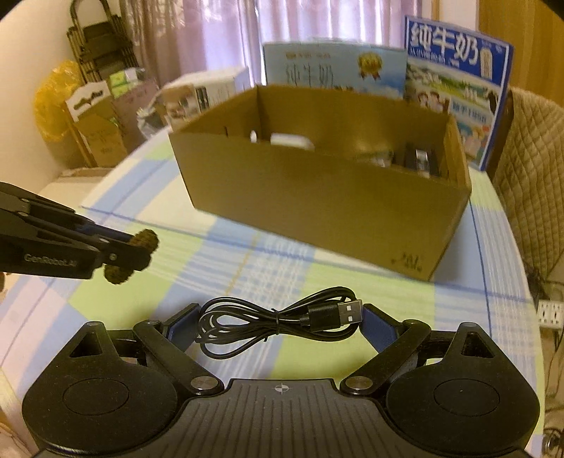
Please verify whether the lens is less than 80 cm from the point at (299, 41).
yes
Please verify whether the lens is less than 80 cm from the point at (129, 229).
yes
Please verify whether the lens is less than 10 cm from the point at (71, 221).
no
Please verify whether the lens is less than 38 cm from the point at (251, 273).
yes
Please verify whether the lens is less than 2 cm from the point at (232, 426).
no
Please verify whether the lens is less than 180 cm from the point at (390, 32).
yes
